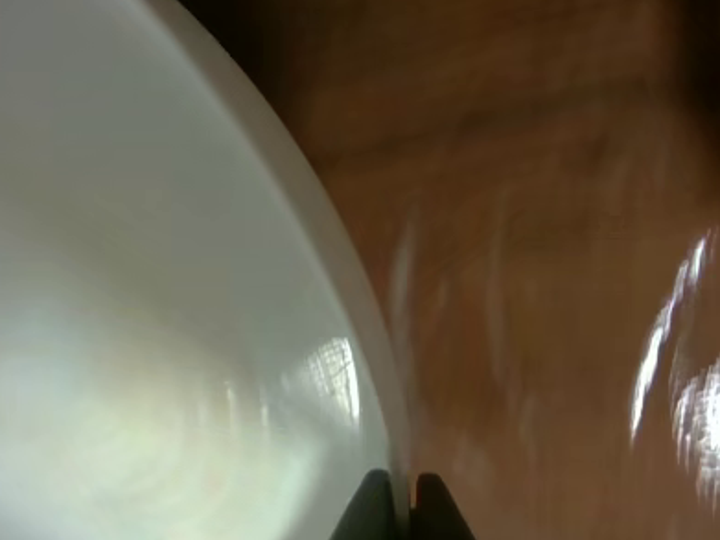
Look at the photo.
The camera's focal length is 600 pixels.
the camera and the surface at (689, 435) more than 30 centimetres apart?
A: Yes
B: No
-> B: No
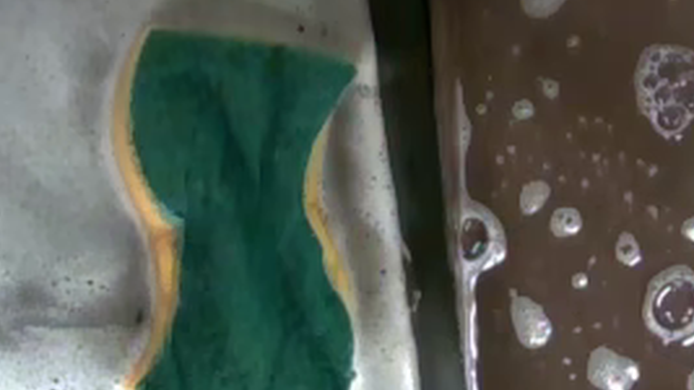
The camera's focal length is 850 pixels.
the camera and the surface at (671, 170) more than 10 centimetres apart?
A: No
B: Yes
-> B: Yes
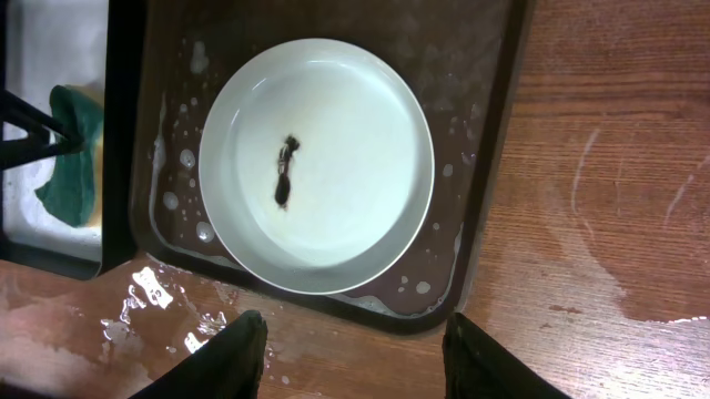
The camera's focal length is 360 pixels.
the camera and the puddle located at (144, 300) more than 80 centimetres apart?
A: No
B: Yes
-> A: No
